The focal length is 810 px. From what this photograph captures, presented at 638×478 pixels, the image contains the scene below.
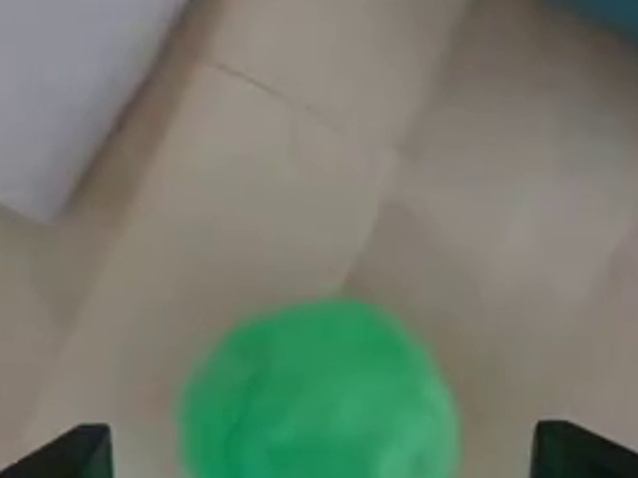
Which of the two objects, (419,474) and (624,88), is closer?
(419,474)

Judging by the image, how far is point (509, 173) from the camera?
165mm

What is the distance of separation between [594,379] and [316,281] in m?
0.060

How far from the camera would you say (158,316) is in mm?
160

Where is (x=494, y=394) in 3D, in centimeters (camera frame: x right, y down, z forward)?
(3.5, 3.2, 16.5)

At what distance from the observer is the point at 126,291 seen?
0.160 m

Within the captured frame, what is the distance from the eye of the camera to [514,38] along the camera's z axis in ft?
0.541

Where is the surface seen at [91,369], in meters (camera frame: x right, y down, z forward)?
(-0.047, 0.027, 0.160)

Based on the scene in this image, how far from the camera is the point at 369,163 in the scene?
0.163 m

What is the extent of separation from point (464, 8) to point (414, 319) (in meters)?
0.061

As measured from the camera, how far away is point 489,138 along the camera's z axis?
0.541 ft

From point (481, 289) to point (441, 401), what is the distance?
0.041 metres

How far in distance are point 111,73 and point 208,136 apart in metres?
0.023

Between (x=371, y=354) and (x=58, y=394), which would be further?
(x=58, y=394)

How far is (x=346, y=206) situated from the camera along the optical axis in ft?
0.535

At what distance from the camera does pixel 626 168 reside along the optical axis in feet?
0.548

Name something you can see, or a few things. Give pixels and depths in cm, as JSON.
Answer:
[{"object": "green ball", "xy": [319, 444], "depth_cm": 11.8}]

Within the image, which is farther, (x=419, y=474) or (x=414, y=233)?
(x=414, y=233)
